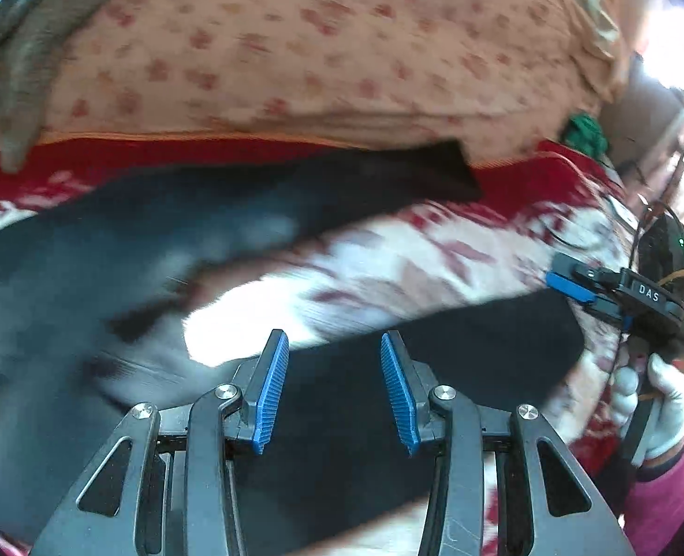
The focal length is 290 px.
the floral quilt seen at (x=314, y=50) depth (from camera) - 26.3 cm.
